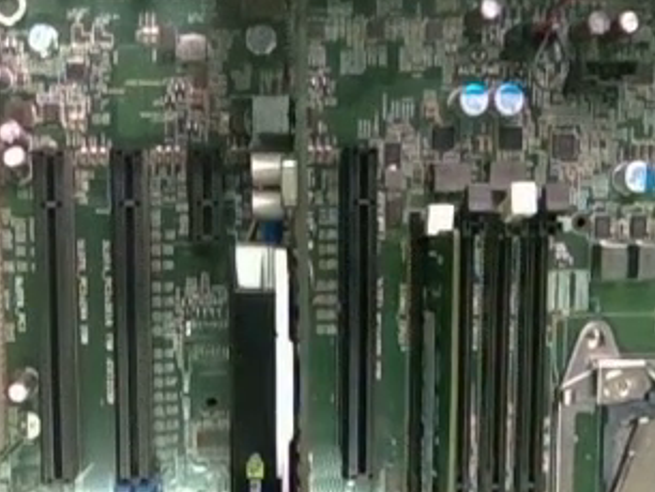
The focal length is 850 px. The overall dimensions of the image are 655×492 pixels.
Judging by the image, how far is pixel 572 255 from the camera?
24.1 cm

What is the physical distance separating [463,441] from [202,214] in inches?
3.78

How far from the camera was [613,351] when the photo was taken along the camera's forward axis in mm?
243

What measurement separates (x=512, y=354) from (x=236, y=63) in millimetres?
110

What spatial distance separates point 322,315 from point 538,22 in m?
0.097

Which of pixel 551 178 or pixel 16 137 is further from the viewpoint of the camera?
pixel 551 178

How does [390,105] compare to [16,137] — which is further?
[390,105]

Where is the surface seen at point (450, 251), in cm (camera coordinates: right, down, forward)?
(3.1, 0.2, 21.7)

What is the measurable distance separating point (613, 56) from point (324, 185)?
0.283ft

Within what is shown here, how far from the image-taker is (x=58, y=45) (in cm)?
22.1

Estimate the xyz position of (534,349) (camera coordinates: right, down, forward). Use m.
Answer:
(0.057, 0.029, 0.240)

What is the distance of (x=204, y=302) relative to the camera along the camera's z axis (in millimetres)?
228

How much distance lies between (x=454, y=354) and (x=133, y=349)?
88 mm

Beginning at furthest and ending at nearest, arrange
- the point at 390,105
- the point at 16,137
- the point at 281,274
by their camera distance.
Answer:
the point at 390,105 → the point at 16,137 → the point at 281,274

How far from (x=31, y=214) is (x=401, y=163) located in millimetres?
101

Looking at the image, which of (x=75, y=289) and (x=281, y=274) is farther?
(x=75, y=289)

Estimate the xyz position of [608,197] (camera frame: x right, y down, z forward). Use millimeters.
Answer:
(77, -13, 242)

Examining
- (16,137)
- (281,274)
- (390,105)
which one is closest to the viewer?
(281,274)

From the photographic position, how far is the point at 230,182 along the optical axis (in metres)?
0.228

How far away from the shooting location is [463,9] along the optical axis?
23.5cm

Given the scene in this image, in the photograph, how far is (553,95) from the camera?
0.239 meters

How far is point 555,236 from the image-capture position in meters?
0.239

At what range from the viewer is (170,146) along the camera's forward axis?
0.226 m
